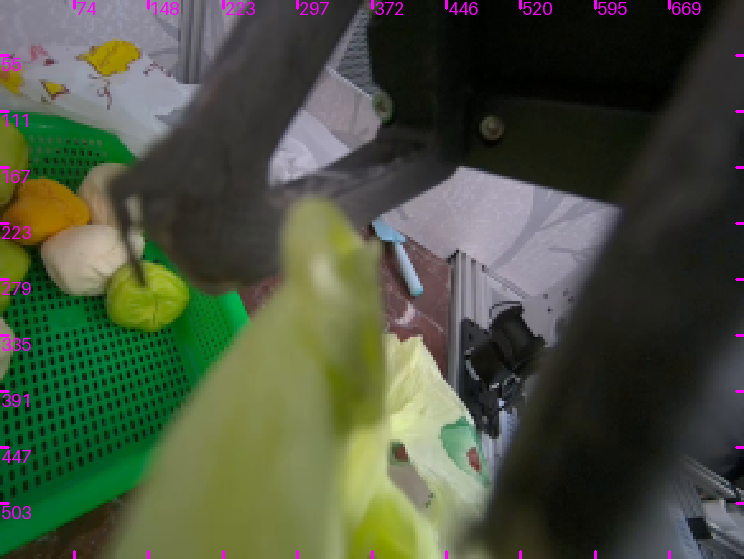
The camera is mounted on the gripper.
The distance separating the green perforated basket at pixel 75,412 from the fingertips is 315 millimetres.
